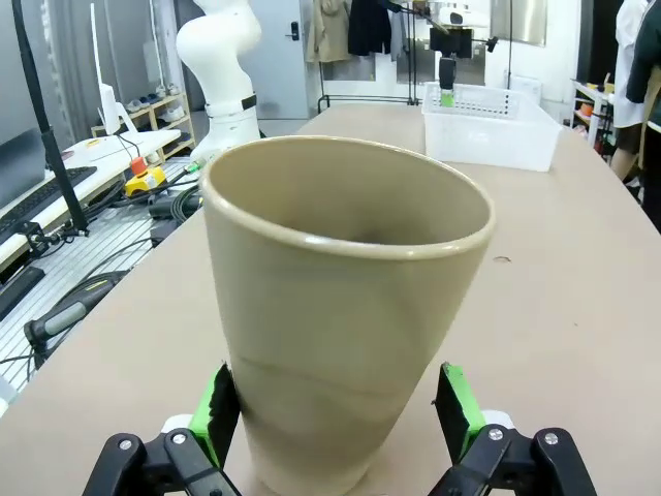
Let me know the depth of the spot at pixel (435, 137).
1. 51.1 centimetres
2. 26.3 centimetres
1.
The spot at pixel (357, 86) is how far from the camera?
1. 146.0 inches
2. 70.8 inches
1.
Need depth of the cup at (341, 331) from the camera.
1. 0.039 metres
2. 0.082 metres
2.
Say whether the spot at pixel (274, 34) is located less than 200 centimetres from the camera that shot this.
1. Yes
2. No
2.
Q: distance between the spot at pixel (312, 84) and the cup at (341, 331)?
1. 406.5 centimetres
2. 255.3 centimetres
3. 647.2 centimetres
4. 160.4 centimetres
1.
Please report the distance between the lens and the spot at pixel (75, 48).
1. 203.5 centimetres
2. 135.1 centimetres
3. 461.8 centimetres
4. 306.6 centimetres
1.
